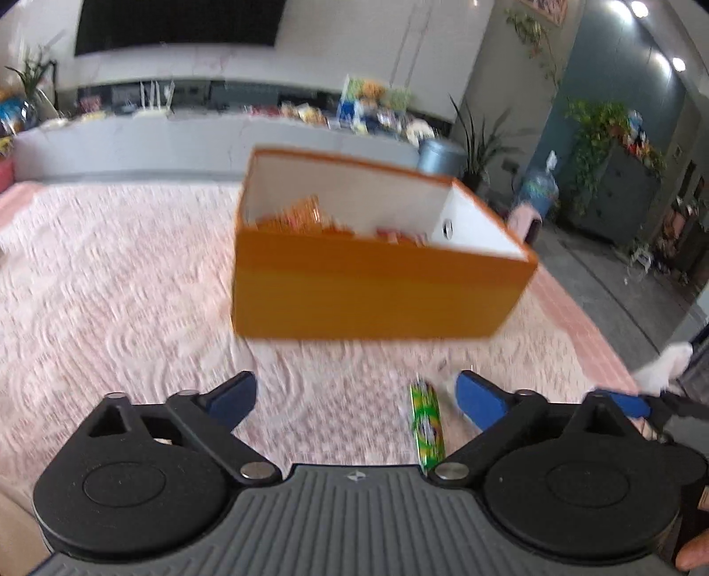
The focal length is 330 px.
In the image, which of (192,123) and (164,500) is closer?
(164,500)

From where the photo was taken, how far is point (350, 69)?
60.61 inches

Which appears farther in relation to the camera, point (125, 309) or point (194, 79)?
point (194, 79)

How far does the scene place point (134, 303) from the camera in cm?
28.0

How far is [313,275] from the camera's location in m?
0.249

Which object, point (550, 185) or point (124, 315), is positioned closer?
point (124, 315)

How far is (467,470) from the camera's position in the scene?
6.0cm

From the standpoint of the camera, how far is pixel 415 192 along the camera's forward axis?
1.489 feet

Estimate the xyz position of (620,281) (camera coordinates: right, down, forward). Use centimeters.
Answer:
(206.0, -11.4, 197.0)

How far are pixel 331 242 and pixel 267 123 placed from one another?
59.59 inches

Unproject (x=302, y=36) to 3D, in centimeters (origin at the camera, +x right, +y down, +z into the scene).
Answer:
(-28.6, -138.4, 134.8)

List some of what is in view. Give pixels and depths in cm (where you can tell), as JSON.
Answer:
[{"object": "lace cloth", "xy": [111, 275]}, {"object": "orange box", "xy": [377, 288], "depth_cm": 27.2}]

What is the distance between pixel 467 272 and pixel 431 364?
10.0cm

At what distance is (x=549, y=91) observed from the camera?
1.760 meters

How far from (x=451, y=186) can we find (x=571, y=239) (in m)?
2.493

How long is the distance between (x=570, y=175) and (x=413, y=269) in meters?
2.761

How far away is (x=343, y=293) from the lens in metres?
0.268

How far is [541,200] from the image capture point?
208.6cm
